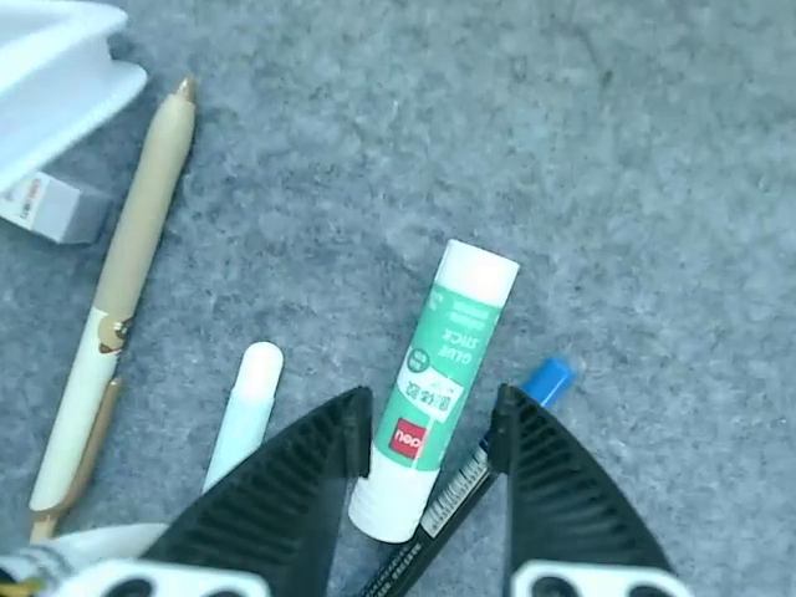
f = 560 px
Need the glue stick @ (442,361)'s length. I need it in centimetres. Around 8.1 cm long.
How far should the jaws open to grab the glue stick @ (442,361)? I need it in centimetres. Something like 1.9 cm.
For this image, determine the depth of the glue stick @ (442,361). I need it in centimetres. About 14.3 cm from the camera.
